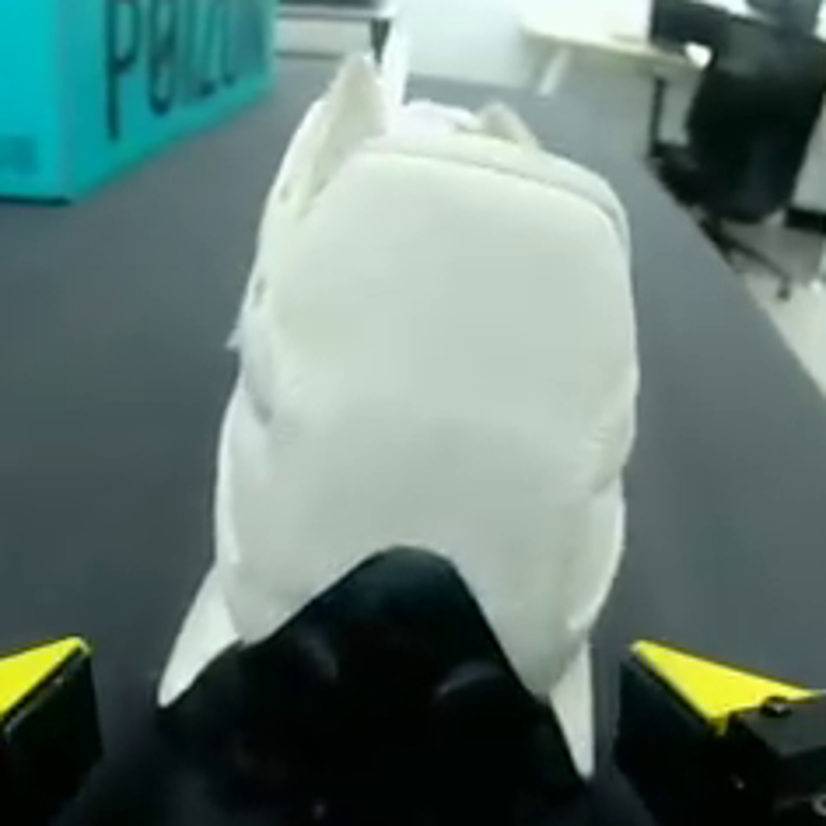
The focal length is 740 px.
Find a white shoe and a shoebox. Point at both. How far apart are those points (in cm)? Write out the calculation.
White shoe: pixel (435, 397), depth ≈ 8.9 cm
Shoebox: pixel (29, 71), depth ≈ 37.3 cm
Offset across the image ≈ 27.1 cm
Depth offset = 37.3 - 8.9 = 28.4 cm
Straight-line distance = √(offset across the image² + depth offset²) = √(27.1² + 28.4²) = 39.3 cm
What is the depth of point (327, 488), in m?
0.091
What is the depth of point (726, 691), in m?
0.088
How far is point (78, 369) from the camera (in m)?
0.258
